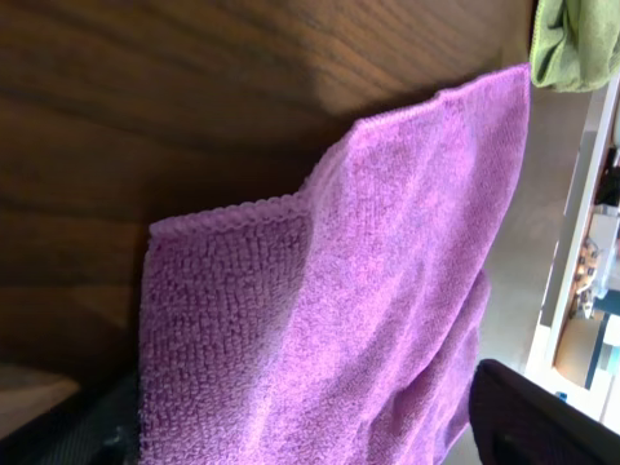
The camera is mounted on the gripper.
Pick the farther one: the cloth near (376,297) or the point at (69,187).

The cloth near (376,297) is deeper.

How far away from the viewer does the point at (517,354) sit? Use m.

I'd say 0.590 m.

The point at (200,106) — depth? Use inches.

Maybe 3.8 in.

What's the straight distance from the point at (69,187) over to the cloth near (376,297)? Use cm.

About 12.6 cm.

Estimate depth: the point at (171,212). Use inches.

The depth is 3.7 in.

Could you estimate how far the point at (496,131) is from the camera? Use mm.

About 247 mm.

